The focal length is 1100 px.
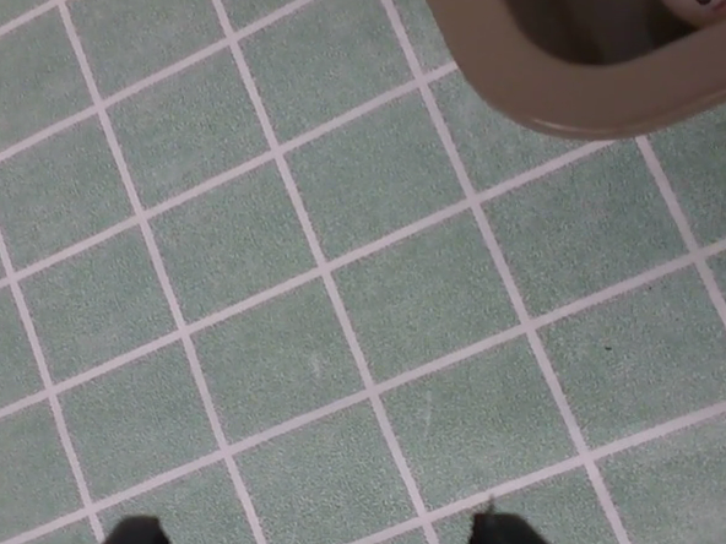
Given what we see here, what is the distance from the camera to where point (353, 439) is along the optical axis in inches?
12.51

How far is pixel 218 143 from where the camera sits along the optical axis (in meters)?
0.34

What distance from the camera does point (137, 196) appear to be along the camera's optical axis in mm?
343

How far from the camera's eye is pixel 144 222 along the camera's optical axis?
341mm

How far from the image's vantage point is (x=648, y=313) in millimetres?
307

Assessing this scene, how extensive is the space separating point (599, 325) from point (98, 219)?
0.15 metres

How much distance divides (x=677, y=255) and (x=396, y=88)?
0.09m

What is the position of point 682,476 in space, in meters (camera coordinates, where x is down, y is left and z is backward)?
(0.054, -0.084, -0.299)

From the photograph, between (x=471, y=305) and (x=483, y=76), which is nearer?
(x=483, y=76)

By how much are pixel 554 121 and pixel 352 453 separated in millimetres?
128

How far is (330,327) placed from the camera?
0.32 metres

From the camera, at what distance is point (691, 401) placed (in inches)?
11.84

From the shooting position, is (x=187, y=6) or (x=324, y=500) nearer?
(x=324, y=500)

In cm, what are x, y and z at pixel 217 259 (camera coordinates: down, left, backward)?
(-0.4, 4.4, -33.4)

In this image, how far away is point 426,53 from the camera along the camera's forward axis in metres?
0.33

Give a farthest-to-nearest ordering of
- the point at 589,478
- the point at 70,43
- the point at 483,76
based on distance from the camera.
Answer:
1. the point at 70,43
2. the point at 589,478
3. the point at 483,76

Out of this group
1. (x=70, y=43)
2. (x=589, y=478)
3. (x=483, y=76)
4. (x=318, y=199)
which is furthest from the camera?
(x=70, y=43)

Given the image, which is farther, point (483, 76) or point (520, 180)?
point (520, 180)

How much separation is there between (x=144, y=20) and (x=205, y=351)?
0.11 metres

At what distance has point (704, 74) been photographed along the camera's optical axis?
8.81 inches

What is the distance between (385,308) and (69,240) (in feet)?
0.34

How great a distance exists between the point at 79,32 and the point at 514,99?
0.18m

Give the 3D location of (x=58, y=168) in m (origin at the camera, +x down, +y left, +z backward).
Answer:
(-0.033, 0.097, -0.350)
